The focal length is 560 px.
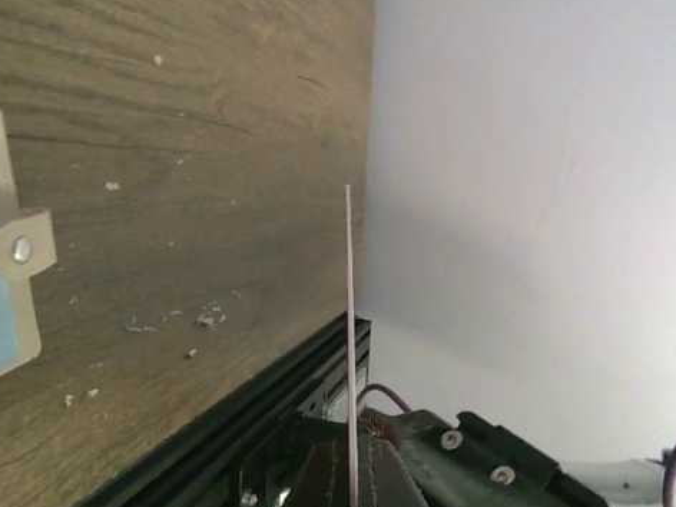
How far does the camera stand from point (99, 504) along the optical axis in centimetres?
29.5

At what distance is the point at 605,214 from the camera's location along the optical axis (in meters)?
0.699

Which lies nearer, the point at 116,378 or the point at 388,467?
the point at 388,467

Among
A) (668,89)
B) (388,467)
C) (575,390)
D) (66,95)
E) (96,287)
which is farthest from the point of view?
(575,390)

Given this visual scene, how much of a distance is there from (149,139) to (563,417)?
0.664 m

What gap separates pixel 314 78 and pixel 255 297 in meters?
0.218

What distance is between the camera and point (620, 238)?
27.45 inches

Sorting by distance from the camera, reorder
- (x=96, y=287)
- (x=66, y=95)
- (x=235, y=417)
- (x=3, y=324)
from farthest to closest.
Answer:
(x=235, y=417) > (x=96, y=287) > (x=66, y=95) > (x=3, y=324)

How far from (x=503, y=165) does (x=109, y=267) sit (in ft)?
1.857

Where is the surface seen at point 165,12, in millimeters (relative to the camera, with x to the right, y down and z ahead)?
(-96, -134, 315)

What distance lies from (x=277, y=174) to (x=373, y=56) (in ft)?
1.197

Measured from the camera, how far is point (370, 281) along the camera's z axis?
800 mm

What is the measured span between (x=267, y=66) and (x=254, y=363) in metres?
0.236

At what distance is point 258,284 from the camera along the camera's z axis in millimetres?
456

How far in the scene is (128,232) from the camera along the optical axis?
300mm

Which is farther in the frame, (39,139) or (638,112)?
(638,112)

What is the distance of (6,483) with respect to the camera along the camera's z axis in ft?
0.777

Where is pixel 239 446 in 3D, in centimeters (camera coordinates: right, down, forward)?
(-7.7, 15.2, 43.8)

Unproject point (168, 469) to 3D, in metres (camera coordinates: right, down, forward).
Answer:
(-0.108, 0.137, 0.354)

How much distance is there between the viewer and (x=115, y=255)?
29.2 cm

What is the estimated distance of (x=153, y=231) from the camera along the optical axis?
1.056ft

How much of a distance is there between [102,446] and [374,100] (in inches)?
23.32

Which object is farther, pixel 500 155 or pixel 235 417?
pixel 500 155
